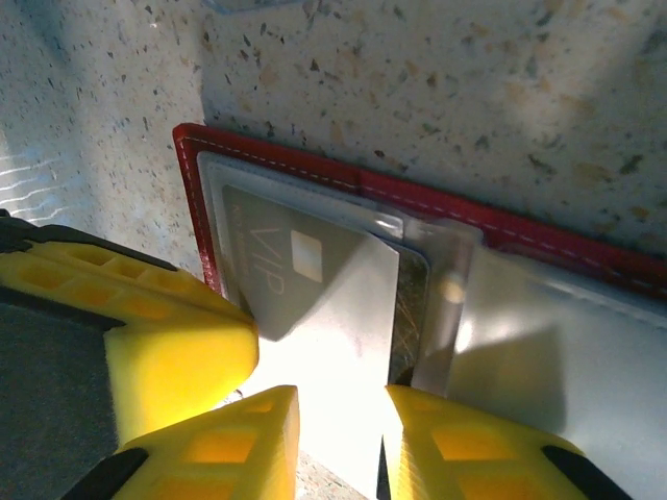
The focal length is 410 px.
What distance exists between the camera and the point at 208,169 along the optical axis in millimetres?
99

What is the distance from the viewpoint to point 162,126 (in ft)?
0.399

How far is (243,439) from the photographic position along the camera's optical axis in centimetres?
7.0

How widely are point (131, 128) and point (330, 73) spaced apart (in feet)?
0.299

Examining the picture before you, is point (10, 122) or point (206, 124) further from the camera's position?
point (10, 122)

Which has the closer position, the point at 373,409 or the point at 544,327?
the point at 544,327

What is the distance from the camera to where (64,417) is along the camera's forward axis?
0.279ft

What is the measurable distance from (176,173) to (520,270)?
107mm

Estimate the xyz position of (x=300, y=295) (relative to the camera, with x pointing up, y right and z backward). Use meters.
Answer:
(-0.010, -0.008, -0.096)

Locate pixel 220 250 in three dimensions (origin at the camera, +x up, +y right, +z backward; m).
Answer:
(0.001, -0.032, -0.112)

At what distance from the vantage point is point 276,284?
10.1 centimetres

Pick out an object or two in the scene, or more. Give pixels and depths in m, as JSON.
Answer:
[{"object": "card holder", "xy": [437, 202], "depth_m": 0.069}]

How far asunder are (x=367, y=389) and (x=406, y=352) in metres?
0.019

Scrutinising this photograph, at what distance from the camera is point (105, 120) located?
0.146 meters

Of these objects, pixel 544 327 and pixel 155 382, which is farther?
pixel 155 382

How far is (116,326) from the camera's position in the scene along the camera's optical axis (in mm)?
84

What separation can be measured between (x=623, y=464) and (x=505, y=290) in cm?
3.2

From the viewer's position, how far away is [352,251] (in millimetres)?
79
